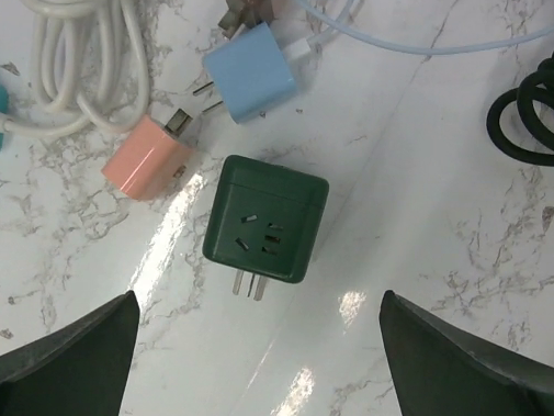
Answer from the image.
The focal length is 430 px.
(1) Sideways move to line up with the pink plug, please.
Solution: Left 62mm
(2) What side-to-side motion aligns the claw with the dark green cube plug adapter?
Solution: Right 4mm
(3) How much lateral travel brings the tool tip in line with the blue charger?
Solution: Left 1mm
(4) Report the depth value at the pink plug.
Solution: 239mm
